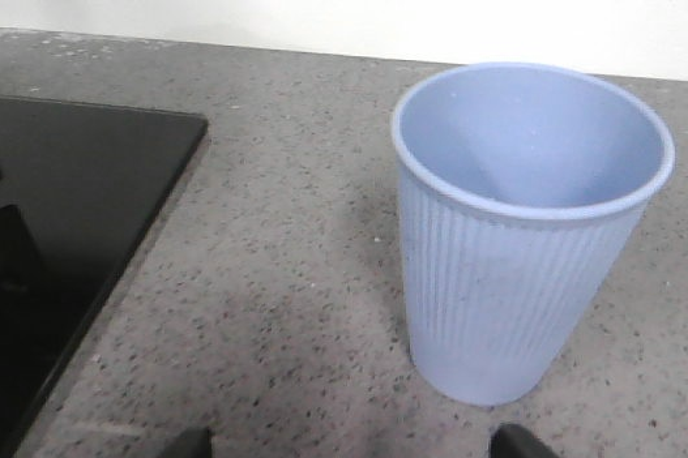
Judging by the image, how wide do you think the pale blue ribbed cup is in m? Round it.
Approx. 0.07 meters.

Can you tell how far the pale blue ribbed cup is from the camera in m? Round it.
Approx. 0.24 meters.

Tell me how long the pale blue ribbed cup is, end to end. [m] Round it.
Approx. 0.11 meters.

